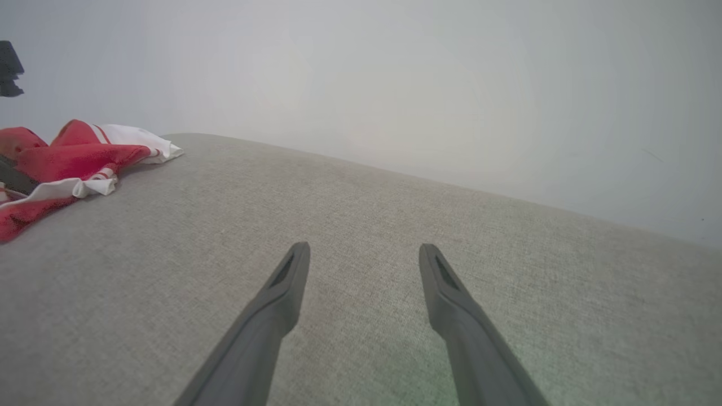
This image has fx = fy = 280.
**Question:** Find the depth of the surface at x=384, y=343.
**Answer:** About 13.2 centimetres.

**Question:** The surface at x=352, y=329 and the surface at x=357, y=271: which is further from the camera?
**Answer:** The surface at x=357, y=271 is deeper.

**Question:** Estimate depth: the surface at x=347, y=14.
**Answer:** Somewhere near 40.2 centimetres.

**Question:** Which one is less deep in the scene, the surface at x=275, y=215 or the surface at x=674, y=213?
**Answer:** The surface at x=275, y=215, by the look of it.

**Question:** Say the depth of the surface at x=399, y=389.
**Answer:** Around 11.5 centimetres.

